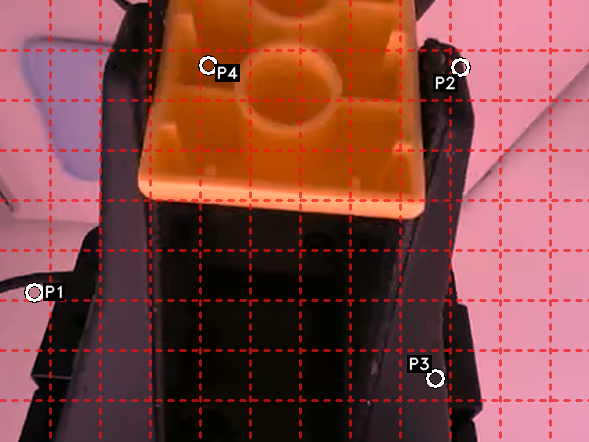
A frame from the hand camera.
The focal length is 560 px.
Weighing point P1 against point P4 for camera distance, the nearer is point P4.
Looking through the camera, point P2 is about 7 cm away.
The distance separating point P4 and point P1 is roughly 85 cm.
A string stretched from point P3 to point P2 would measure 5 cm.
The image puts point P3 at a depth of 9 cm.
